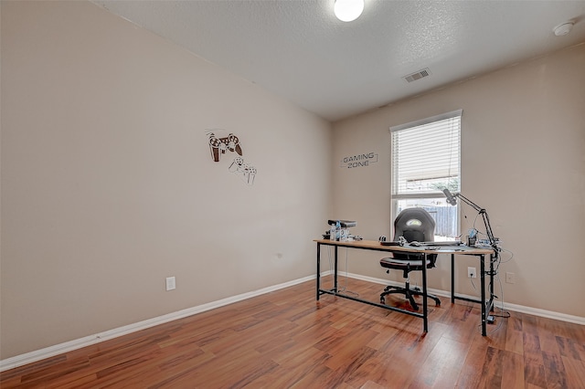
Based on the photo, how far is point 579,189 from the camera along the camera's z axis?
244 centimetres

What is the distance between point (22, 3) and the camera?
6.01ft

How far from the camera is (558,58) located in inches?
102

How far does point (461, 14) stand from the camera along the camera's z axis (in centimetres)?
213

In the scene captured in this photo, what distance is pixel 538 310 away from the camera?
261cm

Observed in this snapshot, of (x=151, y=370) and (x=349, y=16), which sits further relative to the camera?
(x=349, y=16)

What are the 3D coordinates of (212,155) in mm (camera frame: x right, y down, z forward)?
(-925, -449, 2912)

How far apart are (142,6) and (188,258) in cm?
235

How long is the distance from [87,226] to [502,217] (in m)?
4.15

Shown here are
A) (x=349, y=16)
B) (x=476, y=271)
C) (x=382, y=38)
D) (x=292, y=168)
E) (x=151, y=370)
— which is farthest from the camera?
(x=292, y=168)

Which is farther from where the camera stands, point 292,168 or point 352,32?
point 292,168

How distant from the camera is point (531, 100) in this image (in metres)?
2.73

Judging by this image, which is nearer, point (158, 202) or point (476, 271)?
point (158, 202)

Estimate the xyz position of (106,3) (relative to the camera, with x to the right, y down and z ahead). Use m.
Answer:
(-1.57, -1.61, 2.12)

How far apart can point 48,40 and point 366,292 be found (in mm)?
4076

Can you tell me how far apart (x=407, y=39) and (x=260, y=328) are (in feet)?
10.2

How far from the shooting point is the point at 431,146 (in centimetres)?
344

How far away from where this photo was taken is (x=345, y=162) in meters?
4.42

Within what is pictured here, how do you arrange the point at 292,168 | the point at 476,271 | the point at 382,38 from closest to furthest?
the point at 382,38 → the point at 476,271 → the point at 292,168

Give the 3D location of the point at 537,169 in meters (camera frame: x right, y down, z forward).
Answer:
(2.59, -0.27, 2.67)

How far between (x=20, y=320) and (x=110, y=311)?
534mm

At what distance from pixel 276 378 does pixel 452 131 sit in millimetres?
3381

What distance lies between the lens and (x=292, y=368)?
1748 mm
